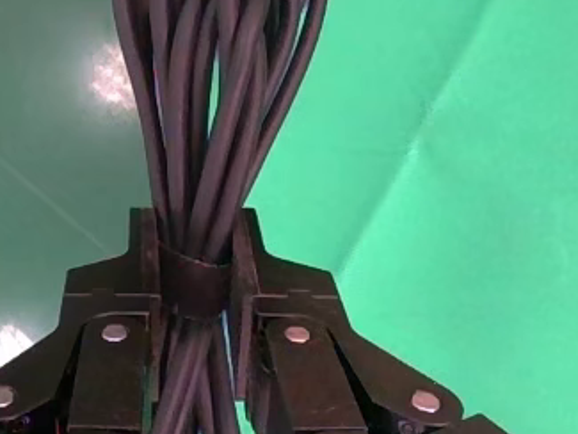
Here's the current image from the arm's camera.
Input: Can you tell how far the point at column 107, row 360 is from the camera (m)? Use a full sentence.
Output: The point at column 107, row 360 sits 0.113 m from the camera.
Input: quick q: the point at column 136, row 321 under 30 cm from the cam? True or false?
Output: true
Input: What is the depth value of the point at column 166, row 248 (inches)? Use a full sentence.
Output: From the lens, the point at column 166, row 248 is about 6.1 in away.
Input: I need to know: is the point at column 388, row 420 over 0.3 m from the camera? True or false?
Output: false
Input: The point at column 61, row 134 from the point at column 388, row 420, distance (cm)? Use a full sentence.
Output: The estimated distance from the point at column 388, row 420 to the point at column 61, row 134 is 37.0 cm.
